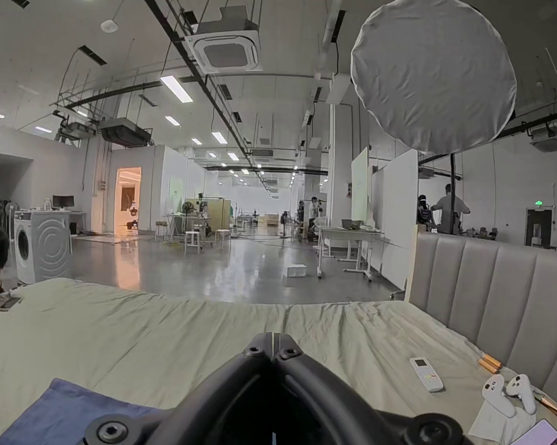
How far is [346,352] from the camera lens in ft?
1.957

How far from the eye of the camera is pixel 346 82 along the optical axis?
12.268ft

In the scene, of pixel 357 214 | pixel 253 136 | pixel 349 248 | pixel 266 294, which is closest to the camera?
pixel 266 294

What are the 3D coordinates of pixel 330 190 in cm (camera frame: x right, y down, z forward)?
(136.8, -85.1, 602.5)

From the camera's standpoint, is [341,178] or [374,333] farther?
[341,178]

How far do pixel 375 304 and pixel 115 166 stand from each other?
8397 millimetres

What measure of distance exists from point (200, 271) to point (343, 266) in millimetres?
2537

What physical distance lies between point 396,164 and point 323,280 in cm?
194.6

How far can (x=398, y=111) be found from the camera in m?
1.017

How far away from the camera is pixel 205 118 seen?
23.313ft

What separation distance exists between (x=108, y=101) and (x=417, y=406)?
883.4 cm

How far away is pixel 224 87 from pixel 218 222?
422.2cm

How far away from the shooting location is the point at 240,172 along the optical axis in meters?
7.463

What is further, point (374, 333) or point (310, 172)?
point (310, 172)

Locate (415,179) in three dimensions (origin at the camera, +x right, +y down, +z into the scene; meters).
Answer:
(1.580, -0.512, 2.389)

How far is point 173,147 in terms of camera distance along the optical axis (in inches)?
295.06

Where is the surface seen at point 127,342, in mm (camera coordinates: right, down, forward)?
(-443, 346, 529)

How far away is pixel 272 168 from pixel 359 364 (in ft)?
24.063

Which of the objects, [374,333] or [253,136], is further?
[253,136]

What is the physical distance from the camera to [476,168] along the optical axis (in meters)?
6.025

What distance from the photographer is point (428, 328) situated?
69.8 centimetres

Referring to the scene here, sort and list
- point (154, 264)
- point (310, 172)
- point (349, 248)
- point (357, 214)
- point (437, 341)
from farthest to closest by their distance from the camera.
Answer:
point (310, 172) > point (349, 248) > point (357, 214) > point (154, 264) > point (437, 341)

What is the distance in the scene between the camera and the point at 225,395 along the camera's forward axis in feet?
0.199
